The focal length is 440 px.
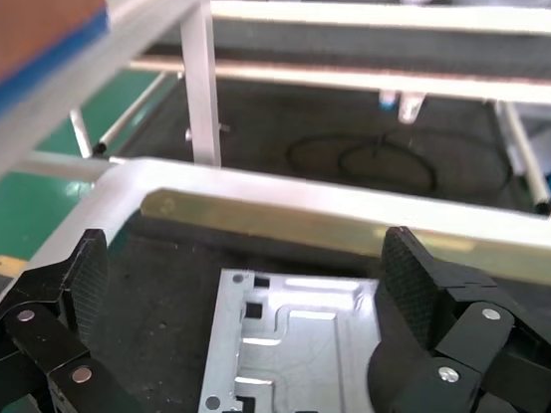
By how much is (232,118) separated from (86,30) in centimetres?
115.6

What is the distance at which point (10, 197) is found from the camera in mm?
1129

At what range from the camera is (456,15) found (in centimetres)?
72.5

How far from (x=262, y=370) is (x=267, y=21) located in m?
0.718

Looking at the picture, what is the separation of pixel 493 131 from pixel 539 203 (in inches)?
15.73

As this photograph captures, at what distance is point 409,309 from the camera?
0.469 ft

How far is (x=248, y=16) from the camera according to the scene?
2.586 feet

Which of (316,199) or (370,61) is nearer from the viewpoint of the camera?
(316,199)

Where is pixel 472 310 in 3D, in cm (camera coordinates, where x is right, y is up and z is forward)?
(4.8, -2.6, 11.3)

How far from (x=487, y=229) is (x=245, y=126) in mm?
961

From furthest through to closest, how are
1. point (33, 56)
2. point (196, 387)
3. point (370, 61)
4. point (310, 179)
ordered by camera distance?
point (310, 179)
point (370, 61)
point (196, 387)
point (33, 56)

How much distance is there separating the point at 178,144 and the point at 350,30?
2.101ft

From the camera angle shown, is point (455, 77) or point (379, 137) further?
point (379, 137)

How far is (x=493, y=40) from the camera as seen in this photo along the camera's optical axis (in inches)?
30.32

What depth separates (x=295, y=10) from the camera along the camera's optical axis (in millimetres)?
766

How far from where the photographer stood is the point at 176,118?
4.571 ft

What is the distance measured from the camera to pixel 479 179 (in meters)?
1.167

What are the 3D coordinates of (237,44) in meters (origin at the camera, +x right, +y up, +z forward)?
(-0.075, 0.311, 0.836)

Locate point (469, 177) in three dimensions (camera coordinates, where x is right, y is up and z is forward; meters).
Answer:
(0.486, 0.072, 1.169)

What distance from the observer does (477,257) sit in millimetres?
381

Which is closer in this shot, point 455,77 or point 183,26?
point 183,26

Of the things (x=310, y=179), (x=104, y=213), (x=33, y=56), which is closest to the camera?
(x=33, y=56)

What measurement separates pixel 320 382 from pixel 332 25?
0.699 meters
